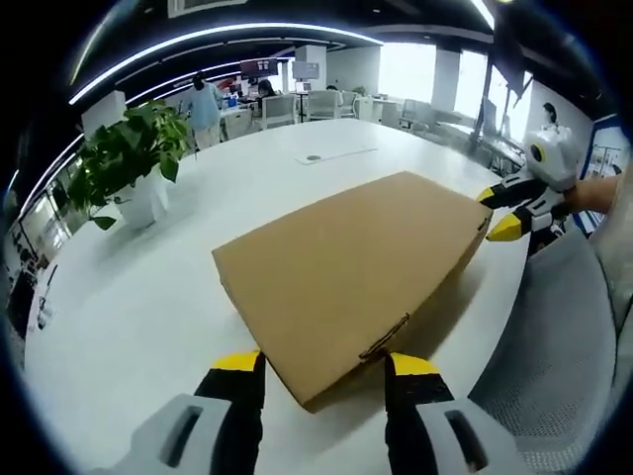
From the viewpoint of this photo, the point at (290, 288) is 0.129 meters away.
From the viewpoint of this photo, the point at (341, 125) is 0.934 meters away.
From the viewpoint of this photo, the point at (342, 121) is 1.021 meters away.
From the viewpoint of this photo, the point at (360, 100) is 3.131 meters away.
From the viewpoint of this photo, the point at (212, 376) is 0.074 meters away.
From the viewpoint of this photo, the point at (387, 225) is 0.173 meters away.
